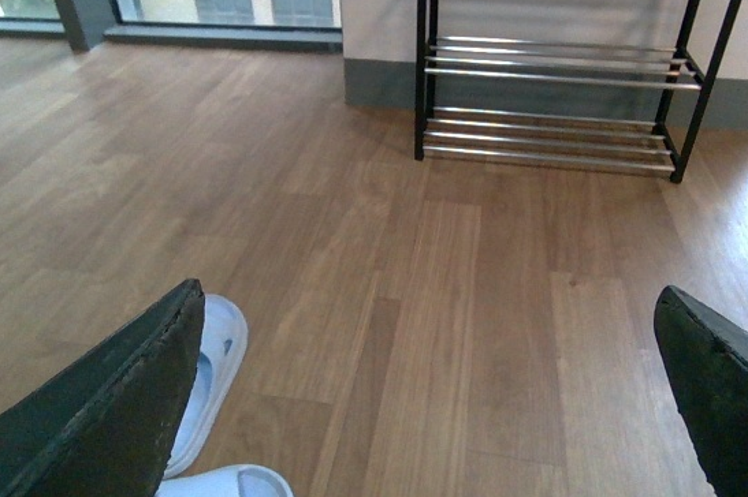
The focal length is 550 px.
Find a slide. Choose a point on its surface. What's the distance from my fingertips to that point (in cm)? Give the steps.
Where the fingertips would meet: at (428, 299), depth ≈ 10.0 cm
Slide: at (211, 367), depth ≈ 66.1 cm
Ahead = object depth - fingertip depth = 66.1 - 10.0 = 56.1 cm
Right of the fingertips ≈ -22.1 cm
Down from the fingertips ≈ 21.1 cm
Total distance = sqrt(ahead^2 + right^2 + down^2) = sqrt(56.1^2 + (-22.1)^2 + 21.1^2) = 63.9 cm
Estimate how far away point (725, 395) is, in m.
0.081
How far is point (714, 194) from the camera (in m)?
1.002
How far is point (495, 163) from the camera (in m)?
1.105
